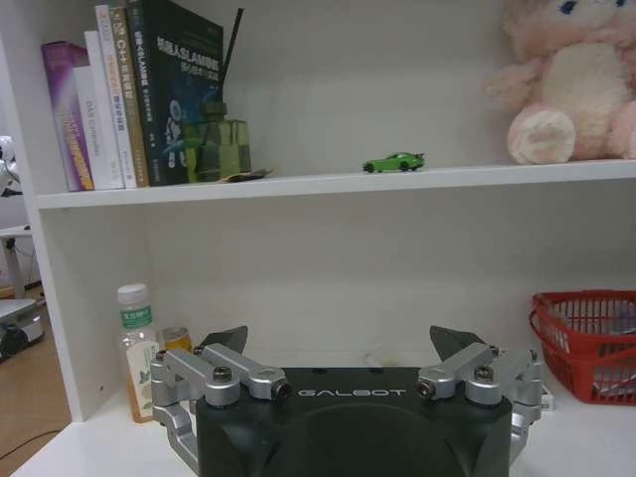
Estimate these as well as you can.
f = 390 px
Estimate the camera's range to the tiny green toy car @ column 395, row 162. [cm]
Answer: The camera is 51 centimeters from the tiny green toy car @ column 395, row 162.
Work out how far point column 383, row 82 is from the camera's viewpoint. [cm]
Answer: Approximately 66 centimeters.
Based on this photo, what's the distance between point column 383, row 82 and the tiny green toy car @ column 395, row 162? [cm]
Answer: approx 22 centimeters
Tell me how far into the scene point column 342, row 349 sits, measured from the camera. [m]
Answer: It's about 0.77 meters away.
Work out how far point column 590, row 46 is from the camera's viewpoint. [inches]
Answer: Around 20 inches.
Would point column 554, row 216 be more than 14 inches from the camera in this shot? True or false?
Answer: True.
